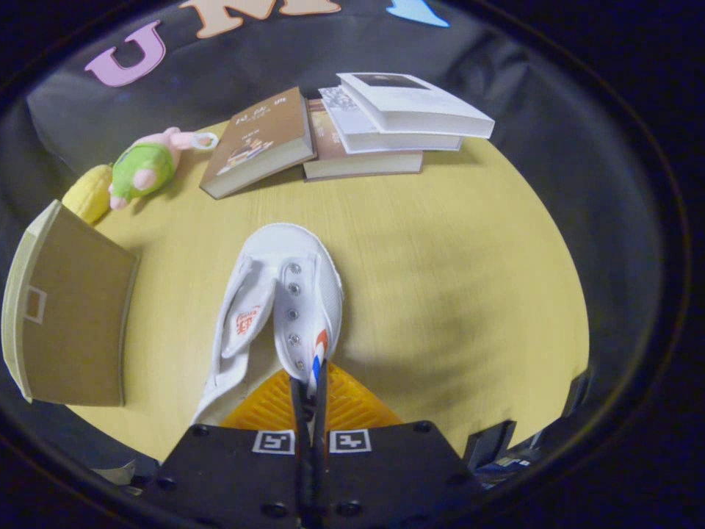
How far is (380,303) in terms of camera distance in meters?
0.240

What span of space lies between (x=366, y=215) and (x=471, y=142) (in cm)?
29.6

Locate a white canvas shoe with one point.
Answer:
[277, 294]

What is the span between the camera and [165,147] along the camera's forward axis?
273mm

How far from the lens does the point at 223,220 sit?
289mm

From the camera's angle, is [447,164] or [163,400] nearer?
[163,400]

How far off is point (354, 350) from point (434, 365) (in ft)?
0.273

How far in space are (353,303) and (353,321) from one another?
0.070ft

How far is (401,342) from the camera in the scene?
0.728 ft

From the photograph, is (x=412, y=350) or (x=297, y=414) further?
(x=412, y=350)

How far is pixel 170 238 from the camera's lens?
283mm

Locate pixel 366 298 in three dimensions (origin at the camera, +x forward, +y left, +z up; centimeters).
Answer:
(24.2, -1.4, -3.9)

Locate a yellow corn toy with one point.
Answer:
(87, 194)

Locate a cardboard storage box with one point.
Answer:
(67,324)

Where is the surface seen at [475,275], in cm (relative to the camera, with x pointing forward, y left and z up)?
(24.9, -14.1, -1.3)

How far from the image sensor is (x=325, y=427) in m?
0.074

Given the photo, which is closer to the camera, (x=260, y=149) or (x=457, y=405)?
(x=457, y=405)

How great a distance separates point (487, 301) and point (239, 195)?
35.6cm

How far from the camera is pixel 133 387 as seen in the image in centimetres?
17.9

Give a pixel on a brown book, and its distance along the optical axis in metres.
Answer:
(258,143), 0.265 metres

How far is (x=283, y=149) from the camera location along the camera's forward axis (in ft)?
0.826

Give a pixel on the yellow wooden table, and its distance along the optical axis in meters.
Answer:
[460,279], 0.248 meters
